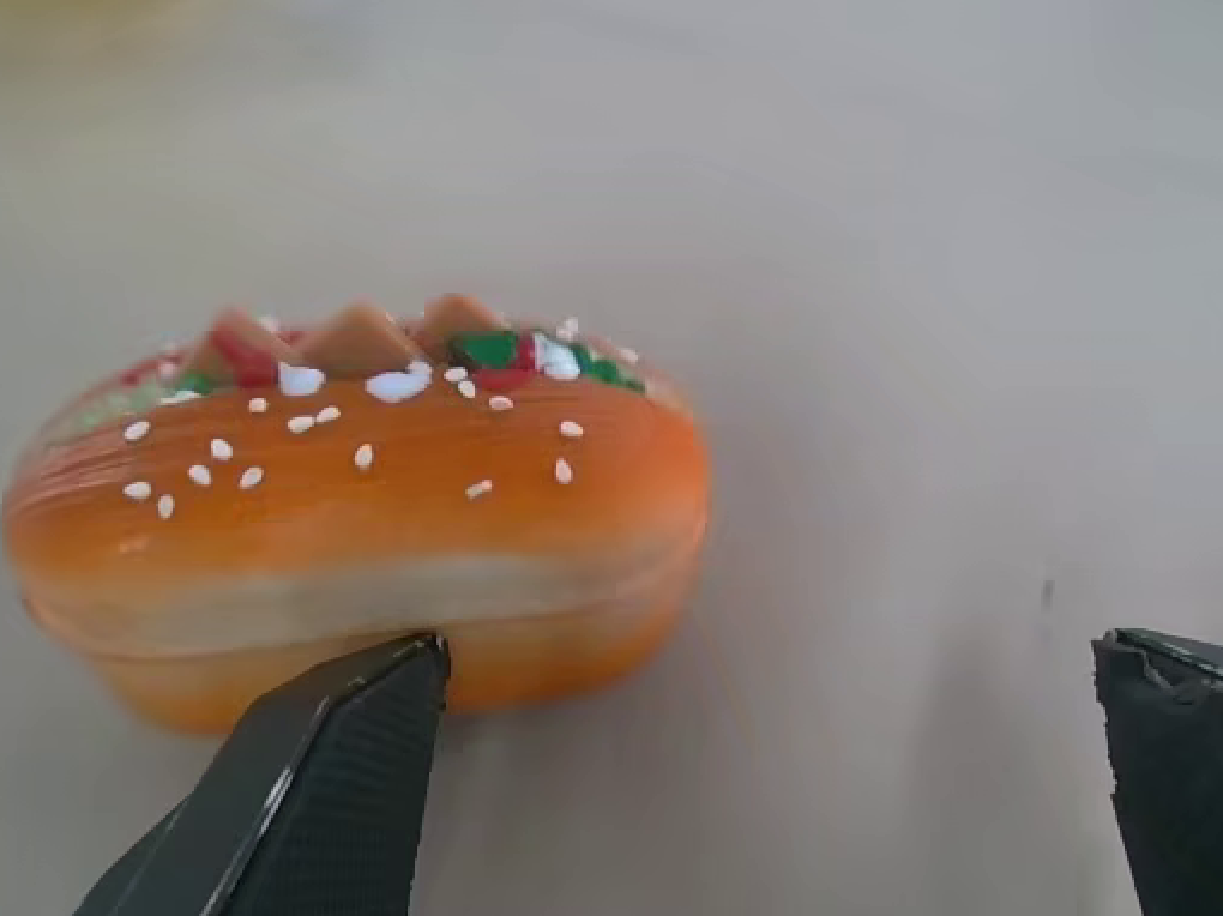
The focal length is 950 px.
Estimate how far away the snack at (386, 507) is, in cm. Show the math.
True size: about 7.6 cm
Edges: (3, 543), (708, 478)
Size in the image = sqrt((708 - 3)^2 + (543 - 478)^2) = 708 px
Distance = focal length * true size / size in the image = 950 * 7.6 / 708 = 10.2 cm
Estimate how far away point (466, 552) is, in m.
0.100
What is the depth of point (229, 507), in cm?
9.7
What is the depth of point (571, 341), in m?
0.111
